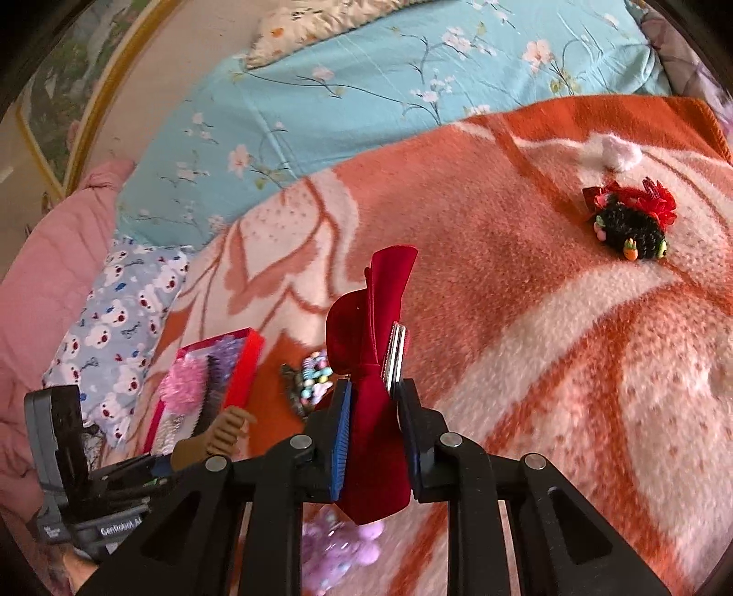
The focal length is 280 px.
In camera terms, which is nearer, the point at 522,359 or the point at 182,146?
the point at 522,359

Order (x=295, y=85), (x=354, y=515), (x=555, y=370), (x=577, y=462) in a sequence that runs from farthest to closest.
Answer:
(x=295, y=85) > (x=555, y=370) > (x=577, y=462) > (x=354, y=515)

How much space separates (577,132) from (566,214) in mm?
206

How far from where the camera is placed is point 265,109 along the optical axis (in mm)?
370

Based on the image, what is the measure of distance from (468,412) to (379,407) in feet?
0.292

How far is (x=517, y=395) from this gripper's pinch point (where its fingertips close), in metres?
0.094

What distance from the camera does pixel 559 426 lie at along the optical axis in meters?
0.128

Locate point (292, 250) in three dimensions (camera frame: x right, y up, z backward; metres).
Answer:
(-0.129, 0.104, -0.438)

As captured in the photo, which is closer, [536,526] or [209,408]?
[536,526]

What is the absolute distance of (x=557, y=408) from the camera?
0.135 metres

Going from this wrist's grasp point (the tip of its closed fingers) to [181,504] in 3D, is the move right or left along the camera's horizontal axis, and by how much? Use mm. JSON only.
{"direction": "left", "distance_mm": 49}

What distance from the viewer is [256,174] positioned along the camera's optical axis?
470mm

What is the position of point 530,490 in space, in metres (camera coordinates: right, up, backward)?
(0.041, -0.045, -0.054)

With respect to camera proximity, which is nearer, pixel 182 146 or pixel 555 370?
pixel 555 370

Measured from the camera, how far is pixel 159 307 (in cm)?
56.0

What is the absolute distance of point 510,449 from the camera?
0.137 m

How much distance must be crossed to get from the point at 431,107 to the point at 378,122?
9.2cm

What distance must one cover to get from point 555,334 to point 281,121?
50.0 cm

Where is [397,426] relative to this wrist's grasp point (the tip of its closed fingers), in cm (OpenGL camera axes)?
(0.9, -0.6, 2.6)

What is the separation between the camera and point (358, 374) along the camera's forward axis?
0.393ft

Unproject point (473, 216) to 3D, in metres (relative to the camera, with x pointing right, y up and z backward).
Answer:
(0.107, 0.104, -0.271)

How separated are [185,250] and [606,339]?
33.53 inches

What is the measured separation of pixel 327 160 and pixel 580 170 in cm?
40.0

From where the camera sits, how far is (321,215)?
17.09 inches

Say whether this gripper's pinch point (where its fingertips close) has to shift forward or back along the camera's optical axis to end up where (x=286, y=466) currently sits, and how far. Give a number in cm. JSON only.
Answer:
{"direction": "back", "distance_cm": 6.4}

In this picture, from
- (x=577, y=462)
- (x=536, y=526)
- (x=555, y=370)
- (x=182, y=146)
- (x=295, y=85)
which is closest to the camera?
(x=536, y=526)

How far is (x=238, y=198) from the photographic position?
0.510 metres
